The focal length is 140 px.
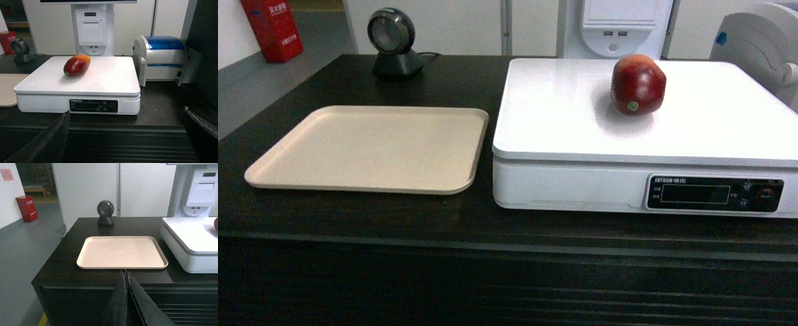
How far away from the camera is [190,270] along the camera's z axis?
15.12 inches

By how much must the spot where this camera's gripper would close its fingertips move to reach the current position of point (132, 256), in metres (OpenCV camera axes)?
(0.065, 0.011, 0.397)

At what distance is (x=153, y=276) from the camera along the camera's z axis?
1.330 feet

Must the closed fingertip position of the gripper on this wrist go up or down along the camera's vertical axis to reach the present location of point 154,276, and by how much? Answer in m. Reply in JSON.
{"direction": "down", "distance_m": 0.063}

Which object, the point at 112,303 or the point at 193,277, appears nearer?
the point at 112,303

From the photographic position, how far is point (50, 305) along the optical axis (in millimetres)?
440

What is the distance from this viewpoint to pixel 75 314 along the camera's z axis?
1.491 ft

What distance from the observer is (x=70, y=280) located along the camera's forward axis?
1.321ft

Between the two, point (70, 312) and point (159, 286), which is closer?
point (159, 286)

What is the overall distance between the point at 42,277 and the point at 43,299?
7.5 cm

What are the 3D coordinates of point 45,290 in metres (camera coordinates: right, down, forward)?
(-0.203, 0.129, 0.415)

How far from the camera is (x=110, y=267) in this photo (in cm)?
43.6

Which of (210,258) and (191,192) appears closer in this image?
(210,258)

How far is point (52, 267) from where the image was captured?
1.484ft

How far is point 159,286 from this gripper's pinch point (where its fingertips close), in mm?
321

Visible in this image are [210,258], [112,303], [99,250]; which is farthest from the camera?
[99,250]

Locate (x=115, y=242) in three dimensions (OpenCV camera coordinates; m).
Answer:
(0.012, -0.020, 0.594)

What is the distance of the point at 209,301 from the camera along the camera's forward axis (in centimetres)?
40.6

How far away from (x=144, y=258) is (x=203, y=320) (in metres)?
0.280

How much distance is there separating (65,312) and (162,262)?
1.192 feet

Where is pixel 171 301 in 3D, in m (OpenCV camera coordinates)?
(0.176, 0.162, 0.407)

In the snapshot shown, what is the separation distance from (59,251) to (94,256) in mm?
147

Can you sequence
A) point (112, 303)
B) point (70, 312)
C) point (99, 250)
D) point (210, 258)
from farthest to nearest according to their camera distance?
point (99, 250) > point (70, 312) > point (210, 258) > point (112, 303)

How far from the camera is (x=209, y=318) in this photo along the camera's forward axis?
0.447 meters

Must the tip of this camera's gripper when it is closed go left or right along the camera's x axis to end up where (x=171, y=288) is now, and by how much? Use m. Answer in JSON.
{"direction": "right", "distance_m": 0.157}

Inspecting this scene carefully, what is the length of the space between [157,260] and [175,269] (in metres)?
0.065

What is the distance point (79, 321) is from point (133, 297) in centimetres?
46.9
